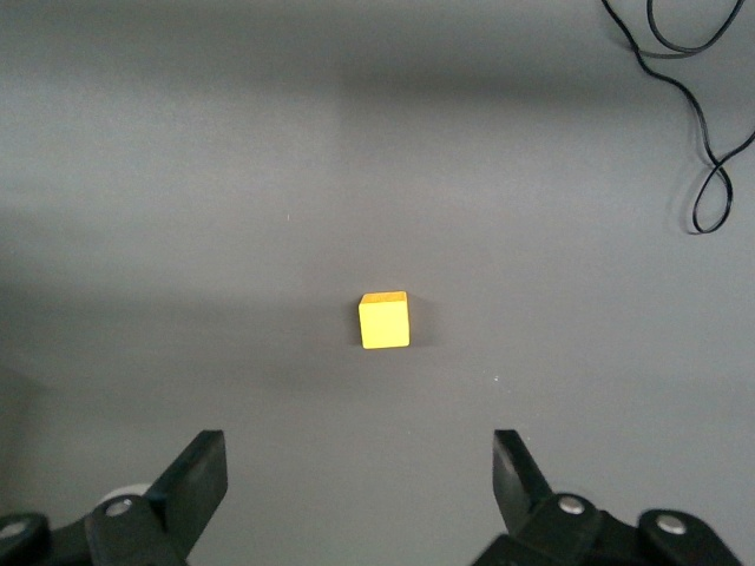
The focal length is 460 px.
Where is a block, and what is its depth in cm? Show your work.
Pixel: (383, 311)
Endpoints: (382, 292), (386, 347)
Size in pixels = √((386 − 382)² + (347 − 292)²) = 55 px
Physical size ≈ 6.3 cm
Depth = focal length × physical size ÷ size in pixels = 460 × 6.3 ÷ 55 = 52.7 cm
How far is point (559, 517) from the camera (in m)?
0.101
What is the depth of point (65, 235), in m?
0.547
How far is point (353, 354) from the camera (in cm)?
55.4
